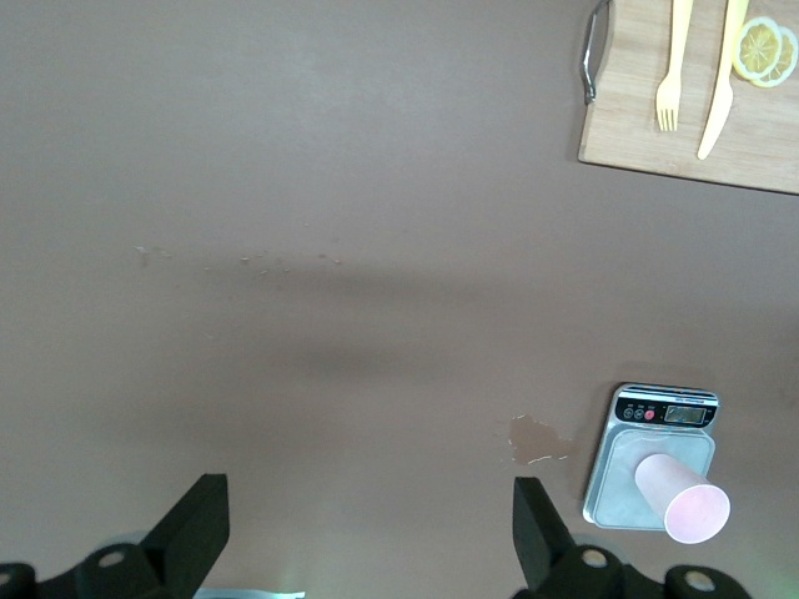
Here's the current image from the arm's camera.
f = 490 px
If you stood in front of the camera looking at it, would the cup be on your left? yes
To fix the centring error on the cup, should the camera be rotated left or right? right
